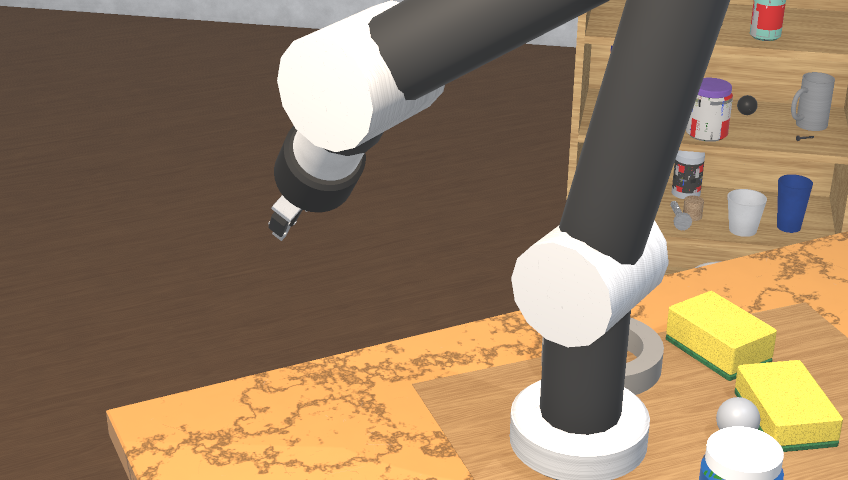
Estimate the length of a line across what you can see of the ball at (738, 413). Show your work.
Actual size ≈ 3.5 cm
Opposite edges: (717, 413), (759, 413)
Size in the image = 759 − 717 = 42 px
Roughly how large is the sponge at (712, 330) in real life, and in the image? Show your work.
Actual size ≈ 10.2 cm
Opposite edges: (671, 306), (764, 362)
Size in the image = √((764 − 671)² + (362 − 306)²) = 109 px
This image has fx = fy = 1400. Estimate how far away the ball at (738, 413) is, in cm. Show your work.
Distance from the camera = focal length × actual size / size in the image = 1400 × 3.5 / 42 = 116.7 cm
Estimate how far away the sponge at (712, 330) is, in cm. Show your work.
Distance from the camera = focal length × actual size / size in the image = 1400 × 10.2 / 109 = 131.0 cm
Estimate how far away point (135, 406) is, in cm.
126.0
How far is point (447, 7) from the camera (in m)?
1.00
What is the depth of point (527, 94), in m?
4.26
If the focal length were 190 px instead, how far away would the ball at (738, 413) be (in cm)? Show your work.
Distance from the camera = focal length × actual size / size in the image = 190 × 3.5 / 42 = 15.8 cm
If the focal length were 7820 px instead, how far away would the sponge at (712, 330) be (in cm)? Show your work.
Distance from the camera = focal length × actual size / size in the image = 7820 × 10.2 / 109 = 731.8 cm
